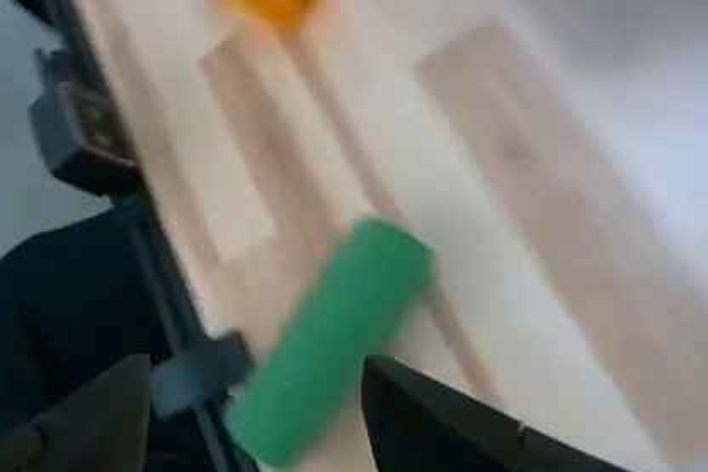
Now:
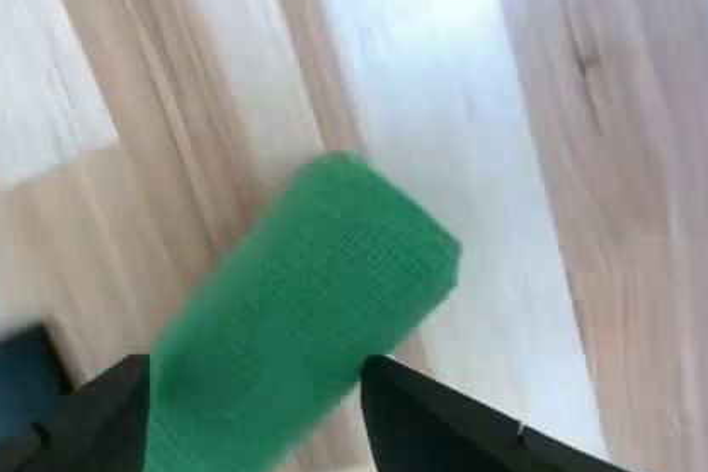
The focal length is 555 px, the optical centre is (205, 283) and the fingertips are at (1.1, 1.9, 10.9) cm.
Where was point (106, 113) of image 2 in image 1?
[272, 222]
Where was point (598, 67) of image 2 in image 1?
[521, 159]
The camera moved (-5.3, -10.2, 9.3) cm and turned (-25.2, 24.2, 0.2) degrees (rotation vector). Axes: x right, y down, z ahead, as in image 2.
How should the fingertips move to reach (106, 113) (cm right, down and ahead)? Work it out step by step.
In image 1: (272, 222)
Lens distortion: small
With the camera's turn undone = (272, 222) rotated by (25.2, -24.2, -0.2) degrees = (18, -70)
Parallax in y = -70 - 113 = -183 px
Pixels from centre = -70 - 283 = -353 px
Depth = (focal length * move down - pixels from centre * move ahead) / parallax = (555 * (-10.2) - (-353) * 9.3) / (-183) = (-5661 - (-3282.9)) / (-183) = -2378.1 / (-183) = 13.0 cm
Right of the camera = (x - centre x) * depth / focal length = (106 - 205) * 13.0 / 555 = -2.3 cm
Down from the camera = (y - centre y) * depth / focal length = (113 - 283) * 13.0 / 555 = -4.0 cm
From the fingertips = (right, down, depth) - fingertips = (-2.3, -4.0, 13.0) - (1.1, 1.9, 10.9) = (-3.4, -5.9, 2.1) cm
Between the fingers? no
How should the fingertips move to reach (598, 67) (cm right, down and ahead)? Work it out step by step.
In image 1: (521, 159)
Lens distortion: small
With the camera's turn undone = (521, 159) rotated by (25.2, -24.2, -0.2) degrees = (288, -106)
Parallax in x = 288 - 598 = -310 px
Pixels from centre = 288 - 205 = 83 px
Depth = (focal length * move right - pixels from centre * move ahead) / parallax = (555 * (-5.3) - 83 * 9.3) / (-310) = (-2941.5 - 771.9) / (-310) = -3713.4 / (-310) = 12.0 cm
Right of the camera = (x - centre x) * depth / focal length = (598 - 205) * 12.0 / 555 = 8.5 cm
Down from the camera = (y - centre y) * depth / focal length = (67 - 283) * 12.0 / 555 = -4.7 cm
From the fingertips = (right, down, depth) - fingertips = (8.5, -4.7, 12.0) - (1.1, 1.9, 10.9) = (7.4, -6.6, 1.1) cm
Between the fingers? no
